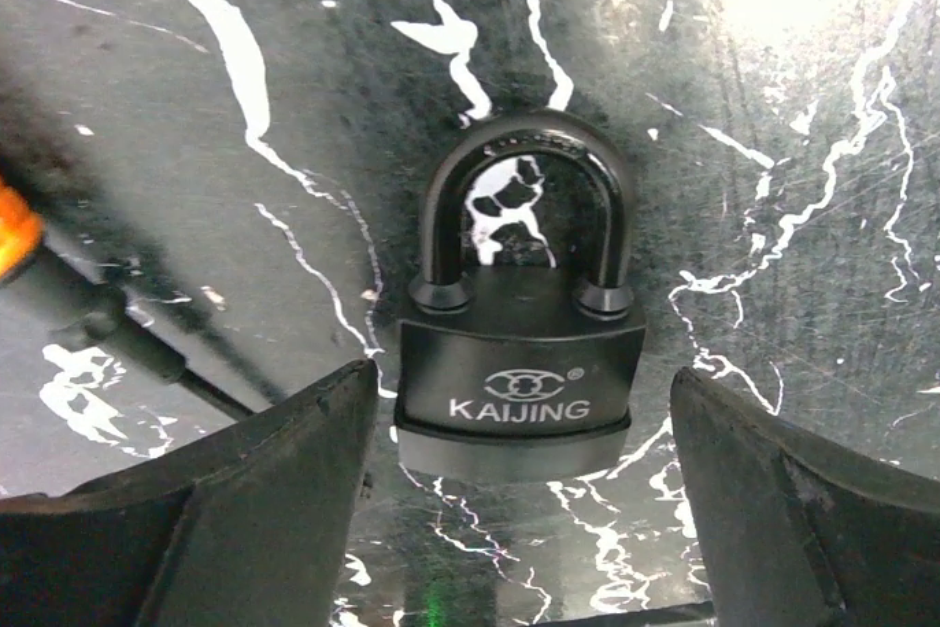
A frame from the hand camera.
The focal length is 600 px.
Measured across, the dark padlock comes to 1.8 inches.
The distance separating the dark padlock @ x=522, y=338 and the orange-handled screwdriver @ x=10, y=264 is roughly 3.9 inches.
